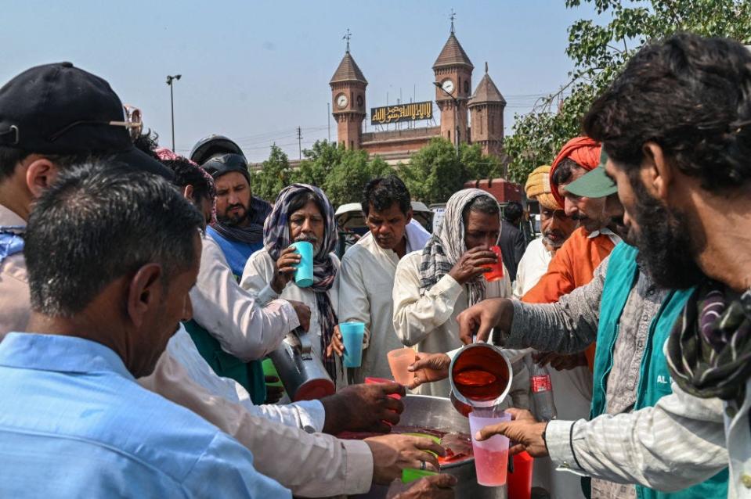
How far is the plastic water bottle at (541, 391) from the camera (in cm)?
332.6
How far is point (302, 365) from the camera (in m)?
2.791
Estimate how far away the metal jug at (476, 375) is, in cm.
219.5
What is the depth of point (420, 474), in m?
1.755
